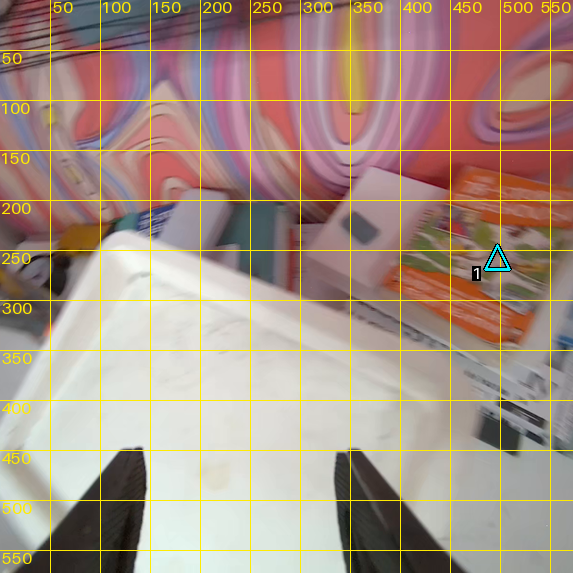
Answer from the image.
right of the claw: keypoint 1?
yep
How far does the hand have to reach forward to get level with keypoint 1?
about 25.2cm
